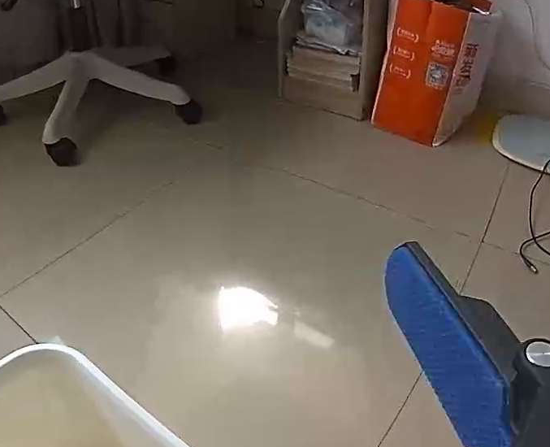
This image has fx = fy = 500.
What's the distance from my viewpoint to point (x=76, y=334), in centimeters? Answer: 68.3
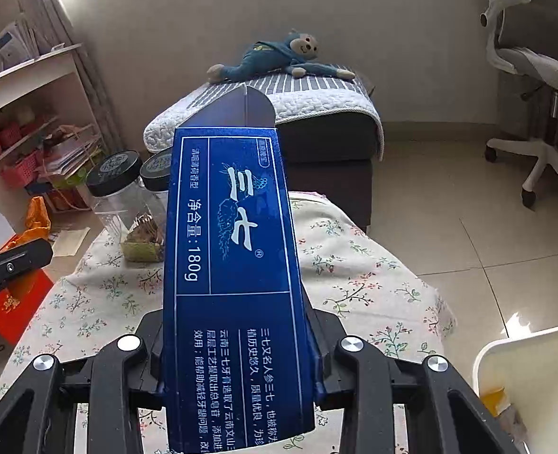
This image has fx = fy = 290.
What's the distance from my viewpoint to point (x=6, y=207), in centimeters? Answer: 93.0
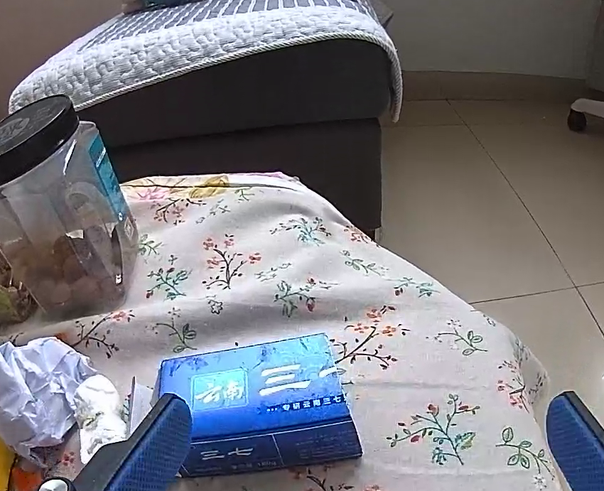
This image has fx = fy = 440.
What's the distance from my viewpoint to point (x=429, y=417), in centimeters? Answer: 23.5
